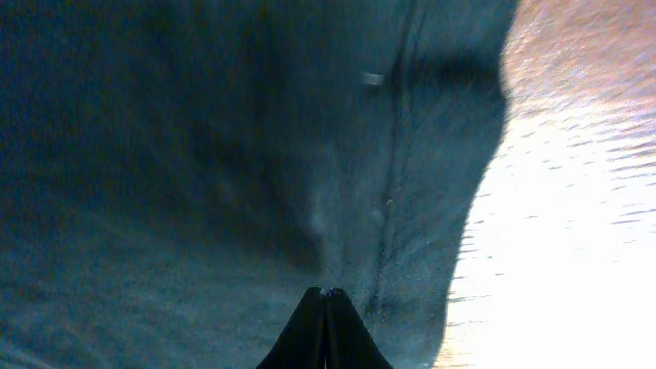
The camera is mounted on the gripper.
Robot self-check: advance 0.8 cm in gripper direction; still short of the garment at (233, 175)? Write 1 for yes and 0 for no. 1
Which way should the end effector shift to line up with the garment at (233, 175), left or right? left
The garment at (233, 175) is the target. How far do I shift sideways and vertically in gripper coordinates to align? 2.7 cm to the left, then 3.2 cm up
